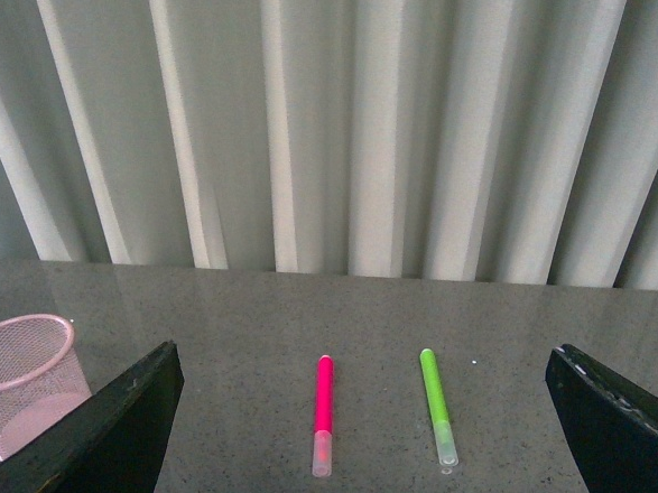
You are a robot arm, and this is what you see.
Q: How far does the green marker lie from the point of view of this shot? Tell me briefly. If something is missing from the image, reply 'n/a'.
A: Somewhere near 42.3 cm.
